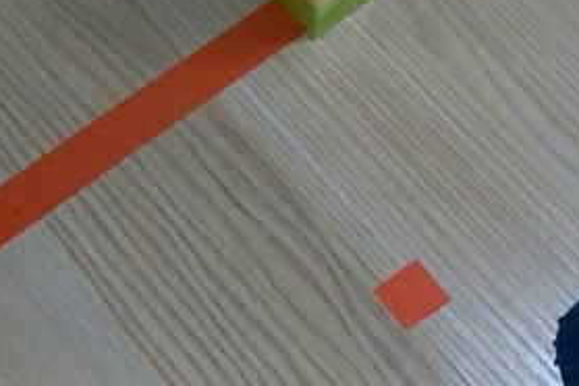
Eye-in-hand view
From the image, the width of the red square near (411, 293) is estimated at 2 cm.
